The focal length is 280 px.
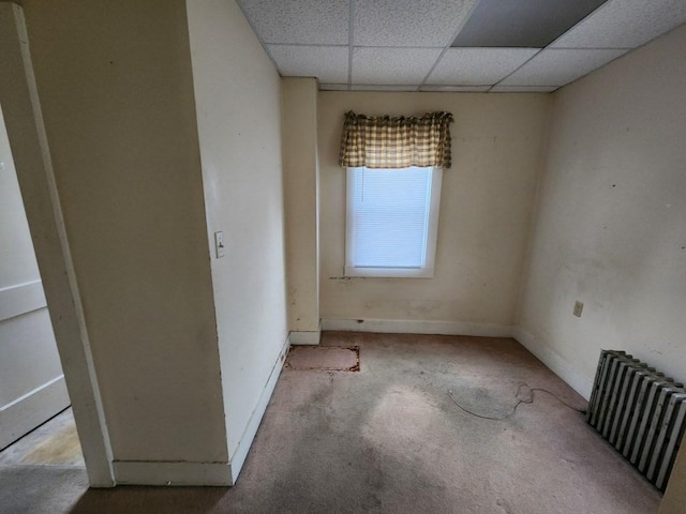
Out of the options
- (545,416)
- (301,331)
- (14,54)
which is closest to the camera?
(14,54)

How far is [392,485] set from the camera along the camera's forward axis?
1450 millimetres

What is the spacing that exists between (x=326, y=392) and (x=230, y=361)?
0.99 m

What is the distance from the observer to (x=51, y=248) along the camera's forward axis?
1.13 metres

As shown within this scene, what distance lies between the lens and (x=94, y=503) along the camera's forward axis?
1.34 m

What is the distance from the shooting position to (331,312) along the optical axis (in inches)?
121

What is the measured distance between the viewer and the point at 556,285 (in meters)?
2.42

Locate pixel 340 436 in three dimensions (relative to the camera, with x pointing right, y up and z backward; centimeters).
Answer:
(-2, -111, -175)

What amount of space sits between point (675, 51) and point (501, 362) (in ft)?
7.66

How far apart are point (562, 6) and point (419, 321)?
2549 mm

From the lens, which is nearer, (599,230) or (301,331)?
(599,230)

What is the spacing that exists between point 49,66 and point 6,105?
0.67ft

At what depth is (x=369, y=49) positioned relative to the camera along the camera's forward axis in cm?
182

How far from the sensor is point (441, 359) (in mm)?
2600

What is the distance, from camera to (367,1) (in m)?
1.37

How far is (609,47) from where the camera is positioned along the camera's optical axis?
1745 millimetres

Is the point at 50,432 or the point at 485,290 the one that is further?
the point at 485,290

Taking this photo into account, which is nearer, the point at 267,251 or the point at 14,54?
the point at 14,54

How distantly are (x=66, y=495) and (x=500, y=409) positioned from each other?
2519 millimetres

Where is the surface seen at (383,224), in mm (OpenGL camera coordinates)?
(398, 324, -2807)

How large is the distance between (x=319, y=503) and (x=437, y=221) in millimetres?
2324

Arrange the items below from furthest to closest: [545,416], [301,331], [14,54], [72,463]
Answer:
[301,331], [545,416], [72,463], [14,54]

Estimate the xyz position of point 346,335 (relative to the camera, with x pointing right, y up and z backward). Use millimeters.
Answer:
(40, -832, -2992)
